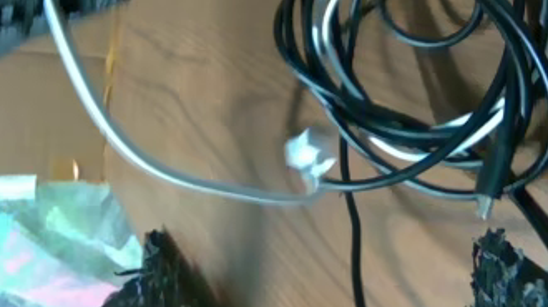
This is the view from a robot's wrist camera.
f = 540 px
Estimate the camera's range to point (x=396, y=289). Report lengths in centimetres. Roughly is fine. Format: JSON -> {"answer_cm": 27}
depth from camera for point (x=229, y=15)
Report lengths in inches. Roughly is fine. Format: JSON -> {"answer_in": 18}
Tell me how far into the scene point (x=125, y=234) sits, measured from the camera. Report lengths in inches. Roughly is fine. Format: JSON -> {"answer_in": 40}
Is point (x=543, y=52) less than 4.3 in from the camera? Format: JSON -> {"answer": false}
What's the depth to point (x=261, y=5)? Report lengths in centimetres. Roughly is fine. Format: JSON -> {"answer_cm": 40}
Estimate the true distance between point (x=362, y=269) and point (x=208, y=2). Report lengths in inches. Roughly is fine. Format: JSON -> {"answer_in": 12}
